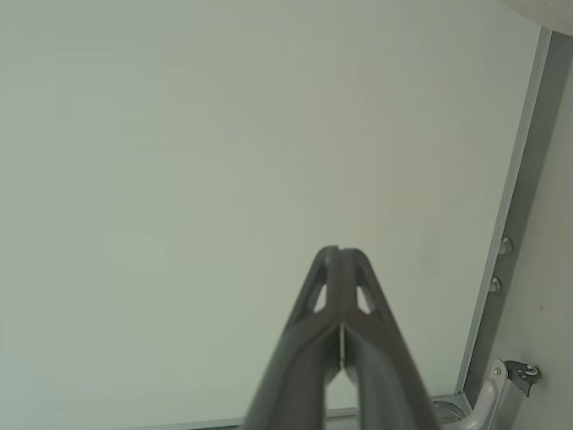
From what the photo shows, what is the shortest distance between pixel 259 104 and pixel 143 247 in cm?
32.5

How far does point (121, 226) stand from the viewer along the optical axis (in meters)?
0.74

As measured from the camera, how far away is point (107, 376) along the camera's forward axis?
2.800ft

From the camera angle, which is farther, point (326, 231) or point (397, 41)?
point (326, 231)

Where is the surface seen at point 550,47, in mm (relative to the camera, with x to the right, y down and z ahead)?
(414, -263, 626)

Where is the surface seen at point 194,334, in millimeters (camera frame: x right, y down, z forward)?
(-184, 242, 829)

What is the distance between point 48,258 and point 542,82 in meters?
0.88

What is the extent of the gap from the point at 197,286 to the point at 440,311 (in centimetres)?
50.2

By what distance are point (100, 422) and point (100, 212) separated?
1.661ft

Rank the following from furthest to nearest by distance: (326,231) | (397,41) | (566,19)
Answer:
1. (326,231)
2. (397,41)
3. (566,19)

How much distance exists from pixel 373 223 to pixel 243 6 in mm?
401

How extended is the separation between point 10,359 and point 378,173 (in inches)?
31.24

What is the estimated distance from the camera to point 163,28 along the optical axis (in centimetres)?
63.0

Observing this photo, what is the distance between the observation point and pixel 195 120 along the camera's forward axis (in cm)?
68.0

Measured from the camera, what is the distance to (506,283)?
0.87 meters

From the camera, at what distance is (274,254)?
77.4 cm

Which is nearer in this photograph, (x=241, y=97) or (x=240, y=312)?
(x=241, y=97)

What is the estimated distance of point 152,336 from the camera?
0.82 m

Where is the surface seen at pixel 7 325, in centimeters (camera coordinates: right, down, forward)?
(-51.7, 20.6, 78.8)

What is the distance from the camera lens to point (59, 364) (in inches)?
32.71

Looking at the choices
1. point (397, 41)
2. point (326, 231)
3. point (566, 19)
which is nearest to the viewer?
point (566, 19)

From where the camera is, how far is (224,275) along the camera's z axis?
78.5cm

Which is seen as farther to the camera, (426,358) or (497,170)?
(426,358)
